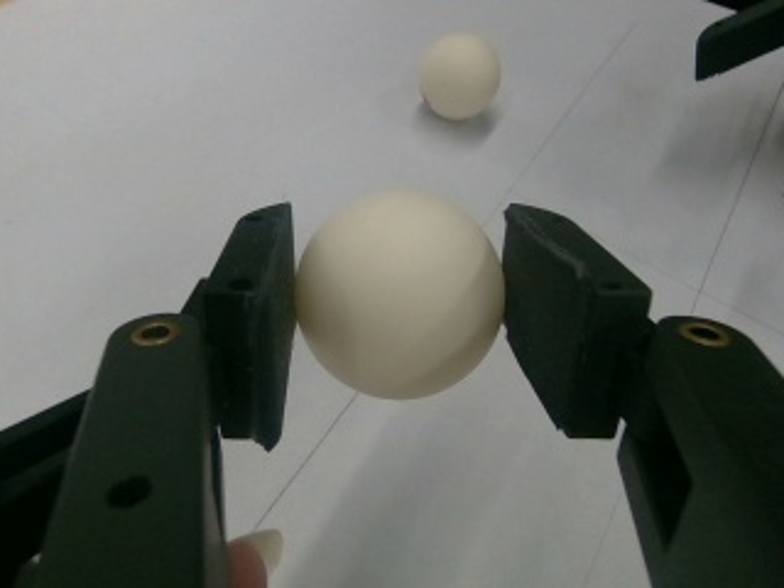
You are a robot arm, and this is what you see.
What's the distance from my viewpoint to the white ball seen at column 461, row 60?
24.5 centimeters
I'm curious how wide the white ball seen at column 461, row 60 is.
3.6 centimeters
